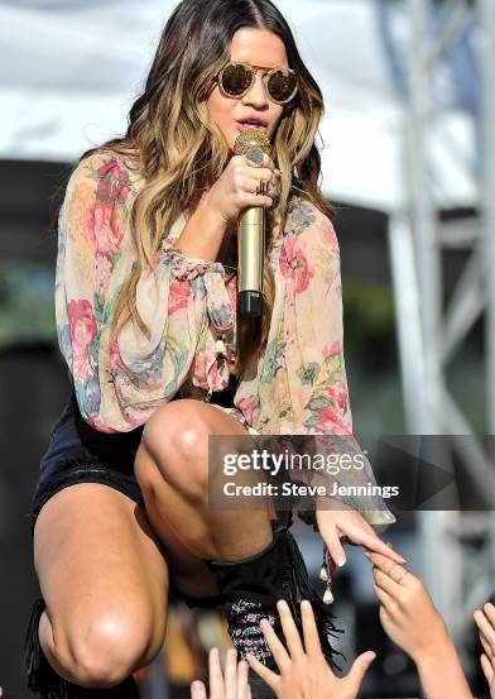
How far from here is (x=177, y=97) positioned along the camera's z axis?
4.63 meters

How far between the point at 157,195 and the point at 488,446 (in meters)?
6.16

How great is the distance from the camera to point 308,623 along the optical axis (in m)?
3.74

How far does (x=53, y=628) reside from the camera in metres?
4.31

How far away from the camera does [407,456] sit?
4.52 meters

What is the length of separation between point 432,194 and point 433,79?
22.4 inches

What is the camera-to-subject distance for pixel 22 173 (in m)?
9.85

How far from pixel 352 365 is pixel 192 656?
19208mm

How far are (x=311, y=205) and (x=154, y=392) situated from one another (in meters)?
0.68

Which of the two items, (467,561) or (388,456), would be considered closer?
(388,456)

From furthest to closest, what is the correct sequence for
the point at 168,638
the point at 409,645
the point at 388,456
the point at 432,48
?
1. the point at 168,638
2. the point at 432,48
3. the point at 388,456
4. the point at 409,645

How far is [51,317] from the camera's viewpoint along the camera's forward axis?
25659 mm

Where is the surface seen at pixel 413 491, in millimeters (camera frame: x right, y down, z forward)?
(260, 222, 4324)

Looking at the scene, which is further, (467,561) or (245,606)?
(467,561)

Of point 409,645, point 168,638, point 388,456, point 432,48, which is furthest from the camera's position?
point 168,638

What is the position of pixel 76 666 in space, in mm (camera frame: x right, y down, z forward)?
(-259, 480, 4185)

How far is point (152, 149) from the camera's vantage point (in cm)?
478

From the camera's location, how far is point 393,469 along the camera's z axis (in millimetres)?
4391

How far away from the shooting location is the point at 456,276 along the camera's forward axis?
11.7 meters

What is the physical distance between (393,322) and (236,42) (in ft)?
89.0

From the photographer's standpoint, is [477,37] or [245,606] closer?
[245,606]

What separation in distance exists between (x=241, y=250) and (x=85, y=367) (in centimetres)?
36

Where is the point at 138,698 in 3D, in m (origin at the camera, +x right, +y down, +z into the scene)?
(-0.18, 0.58, 4.59)
